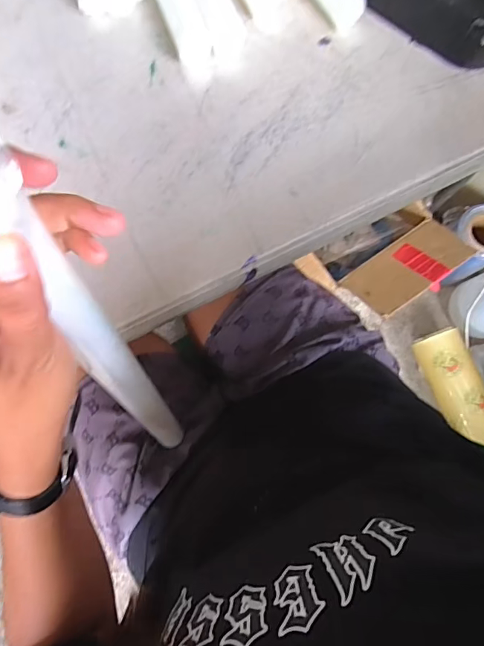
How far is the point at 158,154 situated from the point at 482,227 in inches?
34.65

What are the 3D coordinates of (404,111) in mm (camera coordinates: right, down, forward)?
(146, -190, 430)

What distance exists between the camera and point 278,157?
41.0cm

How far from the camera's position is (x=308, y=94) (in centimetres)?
42.7

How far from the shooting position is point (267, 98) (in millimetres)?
422

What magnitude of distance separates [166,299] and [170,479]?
21.5 cm

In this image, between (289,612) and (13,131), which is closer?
(289,612)

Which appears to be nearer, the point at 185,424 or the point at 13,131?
the point at 13,131

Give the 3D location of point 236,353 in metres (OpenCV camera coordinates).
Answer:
(-0.008, 0.038, 0.546)

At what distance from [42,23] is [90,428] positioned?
401 mm

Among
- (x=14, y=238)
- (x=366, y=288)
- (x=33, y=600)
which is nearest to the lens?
(x=14, y=238)

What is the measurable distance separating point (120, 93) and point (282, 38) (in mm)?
159

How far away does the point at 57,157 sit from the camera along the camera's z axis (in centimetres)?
39.0

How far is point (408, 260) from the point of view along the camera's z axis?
36.90 inches

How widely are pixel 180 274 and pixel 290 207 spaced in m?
0.113

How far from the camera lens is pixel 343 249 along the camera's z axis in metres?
1.123

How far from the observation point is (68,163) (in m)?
0.390

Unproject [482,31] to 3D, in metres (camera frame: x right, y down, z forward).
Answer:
(0.203, -0.245, 0.407)

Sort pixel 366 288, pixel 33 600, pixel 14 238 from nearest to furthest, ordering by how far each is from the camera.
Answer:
pixel 14 238, pixel 33 600, pixel 366 288

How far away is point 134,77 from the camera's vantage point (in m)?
0.419

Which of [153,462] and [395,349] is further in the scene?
[395,349]

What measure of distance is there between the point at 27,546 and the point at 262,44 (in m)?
0.448

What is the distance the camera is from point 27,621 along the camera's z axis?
284 mm
